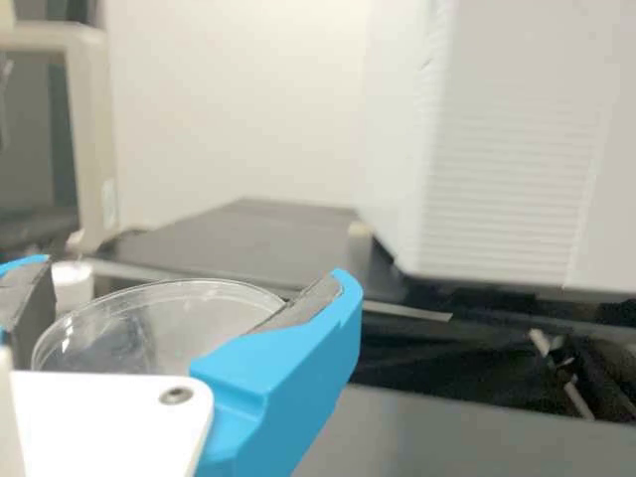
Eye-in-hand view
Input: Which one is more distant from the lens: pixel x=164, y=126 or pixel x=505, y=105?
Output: Pixel x=164, y=126
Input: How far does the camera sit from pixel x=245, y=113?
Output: 45.3 inches
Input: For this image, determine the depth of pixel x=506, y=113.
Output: 12.9 inches
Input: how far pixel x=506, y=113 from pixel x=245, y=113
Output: 36.0 inches
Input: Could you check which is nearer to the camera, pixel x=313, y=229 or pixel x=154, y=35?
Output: Pixel x=313, y=229
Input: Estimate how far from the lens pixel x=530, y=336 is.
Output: 29.5 inches
